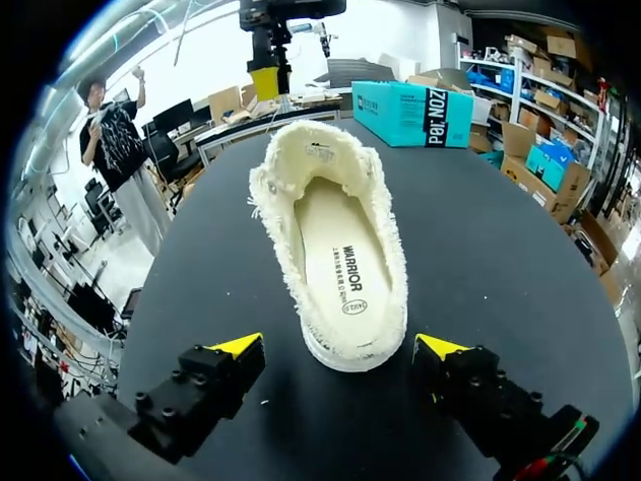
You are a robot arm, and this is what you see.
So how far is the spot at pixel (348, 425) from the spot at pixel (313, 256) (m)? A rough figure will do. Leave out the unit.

0.14

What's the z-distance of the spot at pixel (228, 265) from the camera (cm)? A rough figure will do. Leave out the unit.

23

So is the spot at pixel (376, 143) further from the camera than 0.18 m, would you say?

yes

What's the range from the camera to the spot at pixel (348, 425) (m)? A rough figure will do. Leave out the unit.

0.10

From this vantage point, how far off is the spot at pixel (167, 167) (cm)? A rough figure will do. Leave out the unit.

185

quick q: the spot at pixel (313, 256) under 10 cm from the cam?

no

